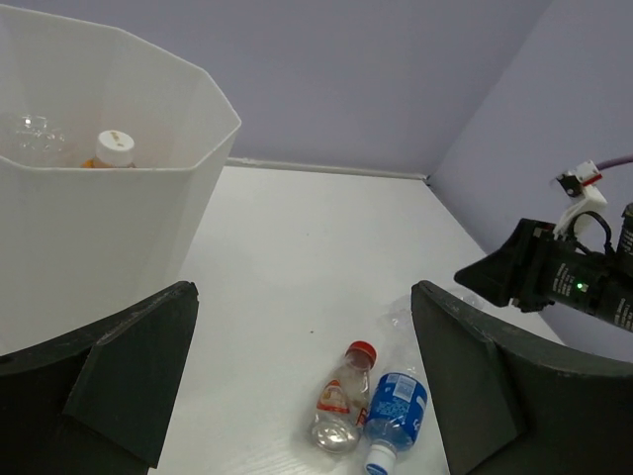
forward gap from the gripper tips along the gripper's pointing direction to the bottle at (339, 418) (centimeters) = 3
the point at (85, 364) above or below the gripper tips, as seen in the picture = below
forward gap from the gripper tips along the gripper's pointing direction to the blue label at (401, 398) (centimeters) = 6
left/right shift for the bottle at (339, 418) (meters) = right: 0.03
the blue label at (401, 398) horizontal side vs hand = right
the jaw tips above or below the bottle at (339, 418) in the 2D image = above
